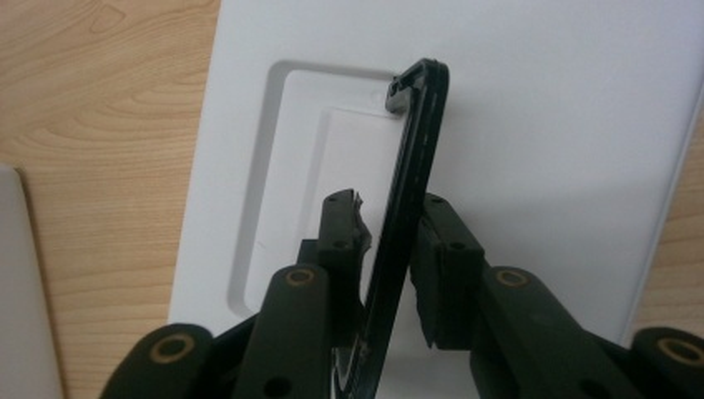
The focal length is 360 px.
Q1. How far does the camera sit from point (502, 205)? Roughly is fine.
A1. ~14 centimetres

Q2. How far does the camera sit from point (630, 110)? Roughly is fine.
A2. ~12 centimetres

Q3. How far does the camera sit from point (640, 255)? Roughly is fine.
A3. ~13 centimetres

